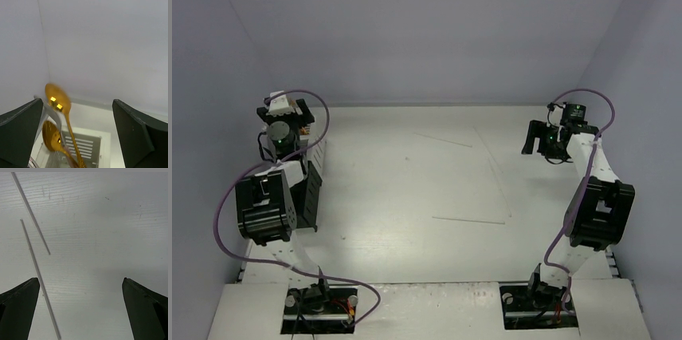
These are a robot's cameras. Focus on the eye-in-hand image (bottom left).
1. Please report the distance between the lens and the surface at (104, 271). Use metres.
It's about 0.257 m away.
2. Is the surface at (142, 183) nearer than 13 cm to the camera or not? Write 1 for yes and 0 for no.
0
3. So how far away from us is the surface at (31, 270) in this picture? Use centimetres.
28.3 cm from the camera.
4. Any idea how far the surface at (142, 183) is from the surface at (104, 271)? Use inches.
~5.4 in
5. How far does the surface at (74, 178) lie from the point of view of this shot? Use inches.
That's 9.2 in.
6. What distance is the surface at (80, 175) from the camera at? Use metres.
I'd say 0.232 m.
